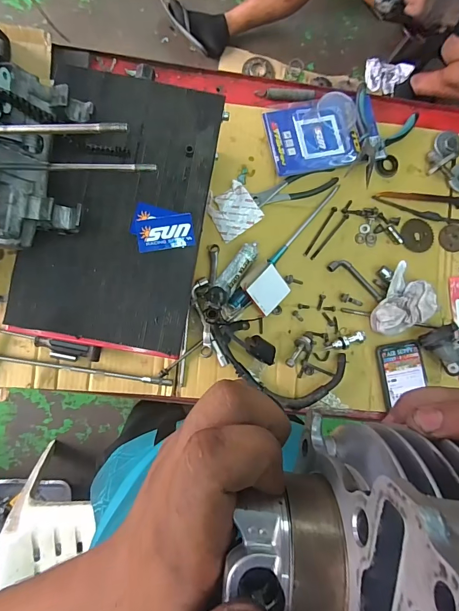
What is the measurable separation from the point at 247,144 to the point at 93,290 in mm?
396

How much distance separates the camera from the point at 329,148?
670 millimetres

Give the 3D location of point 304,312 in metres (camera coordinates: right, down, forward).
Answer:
(0.132, 0.013, 0.656)

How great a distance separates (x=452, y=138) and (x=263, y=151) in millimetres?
355

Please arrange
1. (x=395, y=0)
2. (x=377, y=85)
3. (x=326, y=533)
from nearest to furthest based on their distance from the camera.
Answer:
(x=326, y=533) < (x=395, y=0) < (x=377, y=85)

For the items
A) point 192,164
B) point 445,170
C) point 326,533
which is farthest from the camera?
point 445,170

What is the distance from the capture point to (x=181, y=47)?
1.384 m

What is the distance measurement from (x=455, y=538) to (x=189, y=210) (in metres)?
0.438

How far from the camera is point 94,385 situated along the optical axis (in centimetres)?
60.1

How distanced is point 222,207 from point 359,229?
0.254 meters

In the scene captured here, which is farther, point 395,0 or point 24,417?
point 24,417

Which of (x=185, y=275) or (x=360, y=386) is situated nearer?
(x=185, y=275)

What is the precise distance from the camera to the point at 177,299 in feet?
1.532

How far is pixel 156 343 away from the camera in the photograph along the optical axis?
1.516 feet

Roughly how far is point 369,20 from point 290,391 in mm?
1477

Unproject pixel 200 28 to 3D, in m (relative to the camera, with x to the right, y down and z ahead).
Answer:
(-0.107, -0.994, 1.297)

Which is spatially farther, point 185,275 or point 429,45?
point 429,45

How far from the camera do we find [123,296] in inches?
18.00

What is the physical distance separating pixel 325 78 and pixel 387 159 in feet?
3.219

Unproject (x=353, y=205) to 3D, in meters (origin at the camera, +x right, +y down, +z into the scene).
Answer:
(0.223, -0.182, 0.673)

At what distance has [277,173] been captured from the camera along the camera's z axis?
0.662 m

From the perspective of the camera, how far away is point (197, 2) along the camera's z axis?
4.517ft

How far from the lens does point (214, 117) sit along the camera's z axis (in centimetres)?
48.4
